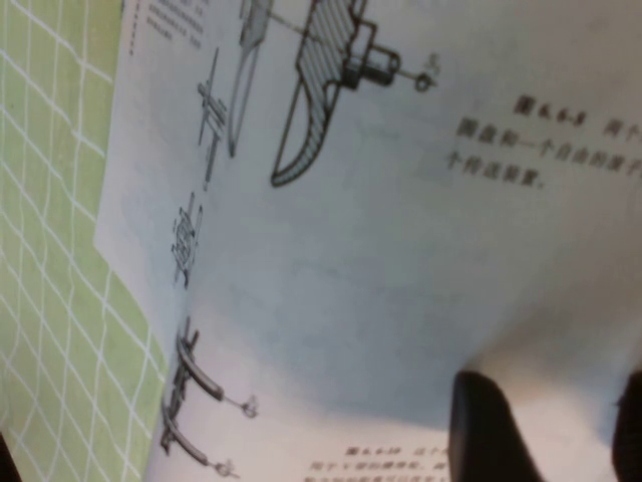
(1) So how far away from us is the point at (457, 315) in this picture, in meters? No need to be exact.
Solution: ~0.12 m.
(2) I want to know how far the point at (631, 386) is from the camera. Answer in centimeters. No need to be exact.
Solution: ~12 cm.
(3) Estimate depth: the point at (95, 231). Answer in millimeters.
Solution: ~315 mm.
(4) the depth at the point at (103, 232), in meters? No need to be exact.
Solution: ~0.31 m.
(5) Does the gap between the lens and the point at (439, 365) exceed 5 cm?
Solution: Yes.
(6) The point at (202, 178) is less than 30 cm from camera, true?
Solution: Yes.
